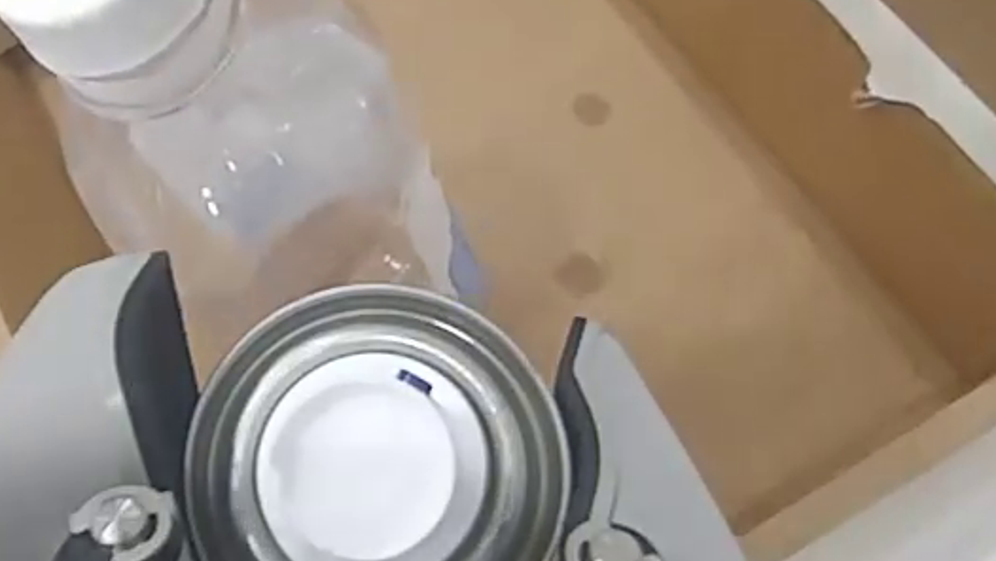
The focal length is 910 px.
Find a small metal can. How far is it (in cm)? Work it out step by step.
Location: (377, 457)
Edges: (186, 457), (564, 497)
Apparent size = sqrt((564 - 186)^2 + (497 - 457)^2) = 380 px
Physical size ≈ 4.5 cm
Distance from the camera = focal length * physical size / apparent size = 910 * 4.5 / 380 = 10.8 cm
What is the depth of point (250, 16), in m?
0.14
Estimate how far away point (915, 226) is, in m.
0.23
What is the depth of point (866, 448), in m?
0.24
